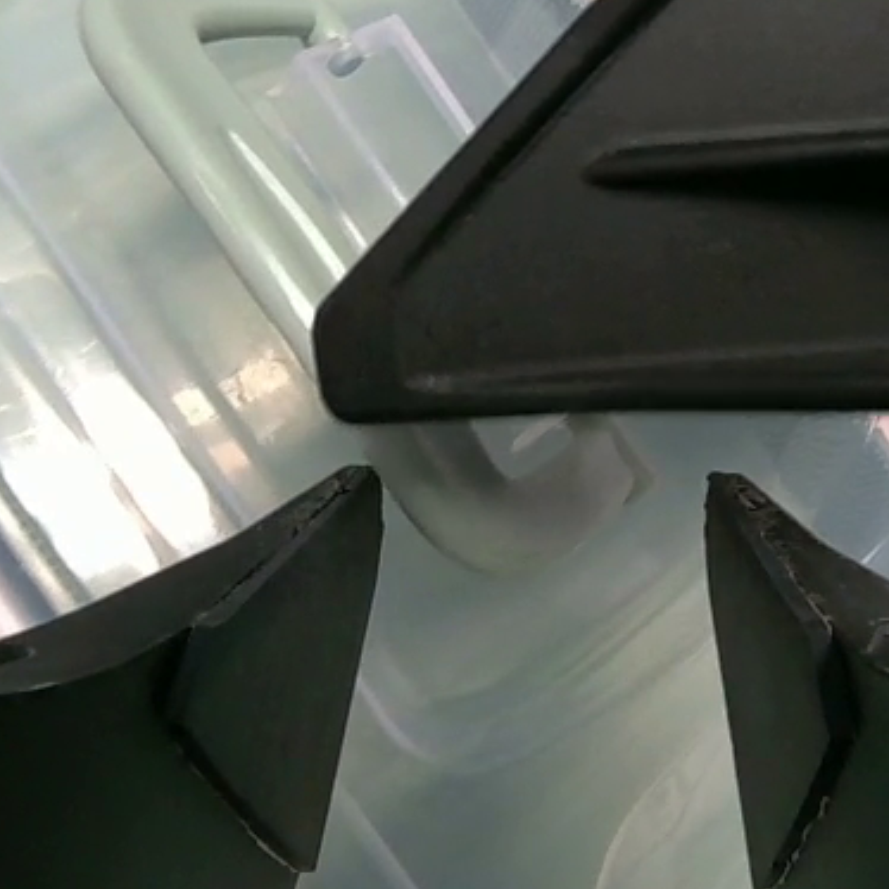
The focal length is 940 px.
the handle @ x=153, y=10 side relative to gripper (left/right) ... left
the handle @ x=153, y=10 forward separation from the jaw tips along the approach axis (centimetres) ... 5.3
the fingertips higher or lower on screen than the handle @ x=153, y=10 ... lower
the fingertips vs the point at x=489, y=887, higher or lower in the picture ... higher
